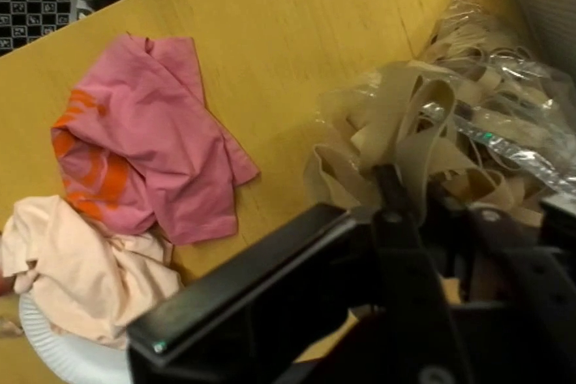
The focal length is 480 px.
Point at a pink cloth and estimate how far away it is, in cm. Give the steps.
Location: (154, 162)
Edge pixels: (99, 58), (191, 242)
Apparent span = √((191 - 99)² + (242 - 58)²) = 206 px
Actual span ≈ 20.7 cm
Distance from the camera = focal length · actual span / apparent span = 480 · 20.7 / 206 = 48.2 cm
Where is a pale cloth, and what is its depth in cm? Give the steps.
Location: (96, 278)
Edge pixels: (63, 329), (101, 234)
Apparent span = √((101 - 63)² + (329 - 234)²) = 102 px
Actual span ≈ 11.0 cm
Distance from the camera = focal length · actual span / apparent span = 480 · 11.0 / 102 = 51.8 cm
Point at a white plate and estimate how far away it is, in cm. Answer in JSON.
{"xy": [85, 363], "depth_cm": 62.0}
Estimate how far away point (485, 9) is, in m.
0.411
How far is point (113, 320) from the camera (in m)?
0.490
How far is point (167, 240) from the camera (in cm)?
53.7
